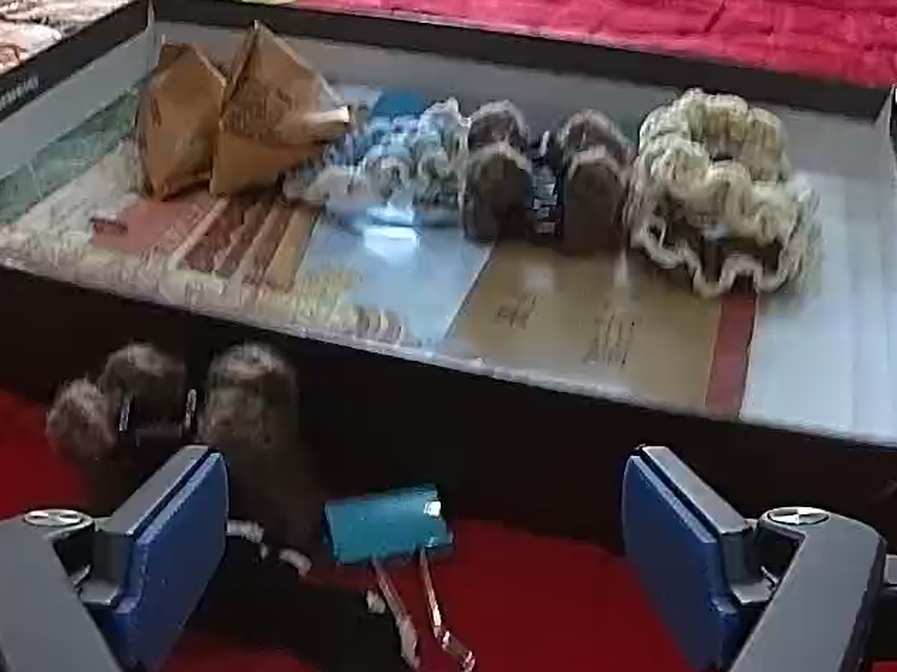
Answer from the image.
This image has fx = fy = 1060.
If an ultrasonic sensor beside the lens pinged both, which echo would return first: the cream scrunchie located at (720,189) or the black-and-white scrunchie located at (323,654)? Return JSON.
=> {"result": "the black-and-white scrunchie"}
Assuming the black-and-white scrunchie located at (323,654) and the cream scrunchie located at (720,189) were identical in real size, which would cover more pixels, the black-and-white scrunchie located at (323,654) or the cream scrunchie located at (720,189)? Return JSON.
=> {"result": "the black-and-white scrunchie"}
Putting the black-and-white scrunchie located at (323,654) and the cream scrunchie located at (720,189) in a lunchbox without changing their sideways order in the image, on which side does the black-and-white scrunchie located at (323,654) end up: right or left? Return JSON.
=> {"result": "left"}
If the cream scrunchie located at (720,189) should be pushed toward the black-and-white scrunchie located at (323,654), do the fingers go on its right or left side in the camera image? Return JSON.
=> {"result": "right"}
